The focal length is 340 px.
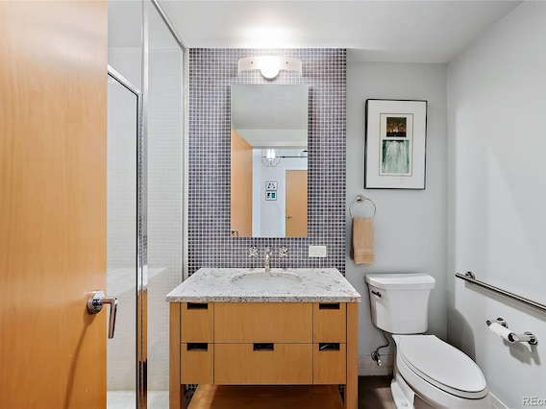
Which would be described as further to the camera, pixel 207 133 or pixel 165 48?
pixel 207 133

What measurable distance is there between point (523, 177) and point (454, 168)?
69 centimetres

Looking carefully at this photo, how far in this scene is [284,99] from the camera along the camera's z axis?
2.36m

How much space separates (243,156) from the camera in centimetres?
238

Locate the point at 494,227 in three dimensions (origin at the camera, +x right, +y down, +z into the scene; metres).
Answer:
(1.37, 0.14, 2.05)

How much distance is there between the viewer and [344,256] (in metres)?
2.37

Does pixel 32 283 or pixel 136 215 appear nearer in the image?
pixel 32 283

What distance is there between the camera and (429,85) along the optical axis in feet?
8.55

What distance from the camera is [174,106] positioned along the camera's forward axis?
2.19m

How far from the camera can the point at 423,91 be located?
2604 mm

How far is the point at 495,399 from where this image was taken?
2027 mm

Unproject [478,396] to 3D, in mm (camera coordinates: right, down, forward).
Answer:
(982, 921, 1591)

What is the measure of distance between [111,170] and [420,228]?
7.36ft

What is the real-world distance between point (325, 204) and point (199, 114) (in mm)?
1089

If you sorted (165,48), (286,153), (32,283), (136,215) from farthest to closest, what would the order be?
(286,153), (165,48), (136,215), (32,283)

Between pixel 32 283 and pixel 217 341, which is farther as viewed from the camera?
pixel 217 341

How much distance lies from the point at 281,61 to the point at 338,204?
105 centimetres

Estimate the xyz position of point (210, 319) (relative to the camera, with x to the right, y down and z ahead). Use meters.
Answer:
(-0.33, 0.60, 1.77)

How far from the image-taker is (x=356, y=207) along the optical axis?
259 centimetres

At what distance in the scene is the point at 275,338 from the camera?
5.76ft

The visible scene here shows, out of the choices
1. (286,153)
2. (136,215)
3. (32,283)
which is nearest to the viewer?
(32,283)

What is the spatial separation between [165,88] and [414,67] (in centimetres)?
188

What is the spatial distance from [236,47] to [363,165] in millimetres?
1269
